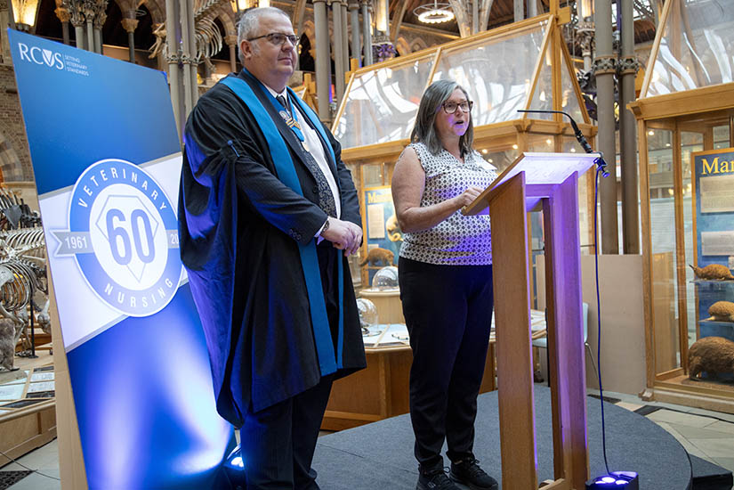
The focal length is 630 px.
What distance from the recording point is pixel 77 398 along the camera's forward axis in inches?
73.1

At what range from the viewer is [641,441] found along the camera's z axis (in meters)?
2.72

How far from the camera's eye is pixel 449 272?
2.18m

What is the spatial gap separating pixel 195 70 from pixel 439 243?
35.3ft

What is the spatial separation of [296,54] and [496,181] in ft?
2.60

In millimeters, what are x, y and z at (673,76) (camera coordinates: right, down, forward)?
(2254, -1238, 4598)

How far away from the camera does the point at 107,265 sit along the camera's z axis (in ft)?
6.66

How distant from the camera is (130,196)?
2.17m

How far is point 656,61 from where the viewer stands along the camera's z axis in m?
4.71

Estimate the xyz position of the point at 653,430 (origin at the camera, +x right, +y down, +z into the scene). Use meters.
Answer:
(1.31, 0.85, 2.86)

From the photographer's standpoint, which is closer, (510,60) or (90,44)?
(510,60)

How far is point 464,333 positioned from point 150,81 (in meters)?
1.53

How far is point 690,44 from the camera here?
465cm

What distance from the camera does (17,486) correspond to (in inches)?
132

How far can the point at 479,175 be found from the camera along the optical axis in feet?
7.60

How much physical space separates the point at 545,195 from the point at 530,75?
4252 millimetres

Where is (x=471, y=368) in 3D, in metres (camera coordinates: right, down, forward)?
(0.38, 0.45, 2.31)

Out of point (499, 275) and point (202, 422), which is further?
point (202, 422)

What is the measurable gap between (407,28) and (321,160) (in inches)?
1016

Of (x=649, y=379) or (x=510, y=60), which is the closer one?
(x=649, y=379)

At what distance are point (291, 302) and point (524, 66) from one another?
4.87 metres

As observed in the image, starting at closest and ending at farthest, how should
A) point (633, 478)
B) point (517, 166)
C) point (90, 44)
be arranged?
point (517, 166), point (633, 478), point (90, 44)

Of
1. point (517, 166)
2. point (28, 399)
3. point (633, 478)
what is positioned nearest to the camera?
point (517, 166)
